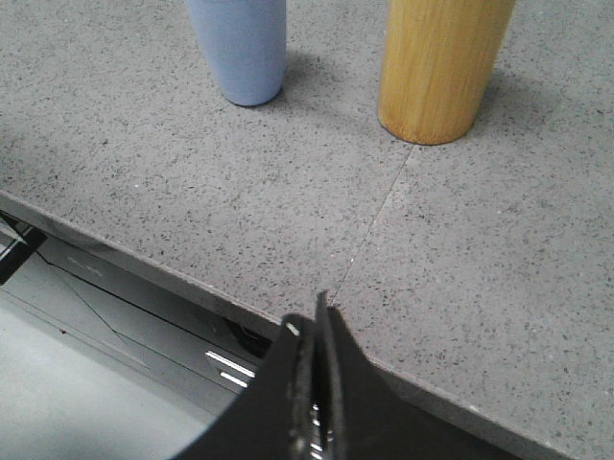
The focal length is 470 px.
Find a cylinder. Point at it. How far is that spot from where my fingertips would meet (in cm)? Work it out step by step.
Where the fingertips would meet: at (316, 348), depth ~ 11.7 cm
Cylinder: at (442, 42), depth ~ 29.7 cm
Ahead = object depth - fingertip depth = 29.7 - 11.7 = 18.0 cm
Right of the fingertips ~ 8.4 cm
Down from the fingertips ~ -14.2 cm
Total distance = sqrt(ahead**2 + right**2 + down**2) = sqrt(18.0**2 + 8.4**2 + (-14.2)**2) = 24.4 cm
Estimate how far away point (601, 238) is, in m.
0.317
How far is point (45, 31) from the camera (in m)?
0.494
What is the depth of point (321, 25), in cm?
47.7
